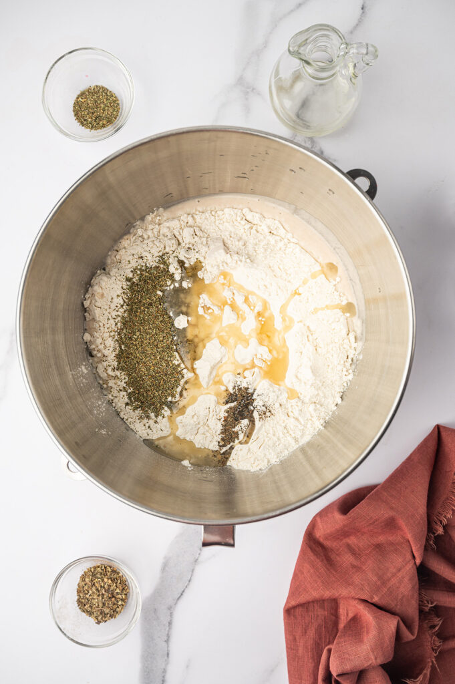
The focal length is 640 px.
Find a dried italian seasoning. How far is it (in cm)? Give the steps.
Pixel: (148, 341)
Edge pixels: (144, 264), (149, 417)
Apparent size = √((149 - 144)² + (417 - 264)²) = 153 px
True size ≈ 10.2 cm
Distance from the camera = focal length · true size / apparent size = 640 · 10.2 / 153 = 42.7 cm
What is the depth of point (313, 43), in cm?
39.5
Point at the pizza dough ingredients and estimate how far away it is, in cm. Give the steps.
Pixel: (226, 332)
Edge pixels: (111, 250), (326, 419)
Apparent size = √((326 - 111)² + (419 - 250)²) = 273 px
True size ≈ 18.5 cm
Distance from the camera = focal length · true size / apparent size = 640 · 18.5 / 273 = 43.4 cm
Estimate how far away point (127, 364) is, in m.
0.427
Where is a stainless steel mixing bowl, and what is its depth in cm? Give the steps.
Pixel: (89, 251)
Edge pixels: (171, 133), (245, 519)
Apparent size = √((245 - 171)² + (519 - 133)²) = 393 px
True size ≈ 24.8 cm
Distance from the camera = focal length · true size / apparent size = 640 · 24.8 / 393 = 40.4 cm
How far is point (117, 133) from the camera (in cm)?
43.0
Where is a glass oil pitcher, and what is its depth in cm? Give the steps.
Pixel: (319, 80)
Edge pixels: (291, 129), (343, 36)
Apparent size = √((343 - 291)² + (129 - 36)²) = 107 px
True size ≈ 6.7 cm
Distance from the camera = focal length · true size / apparent size = 640 · 6.7 / 107 = 40.1 cm
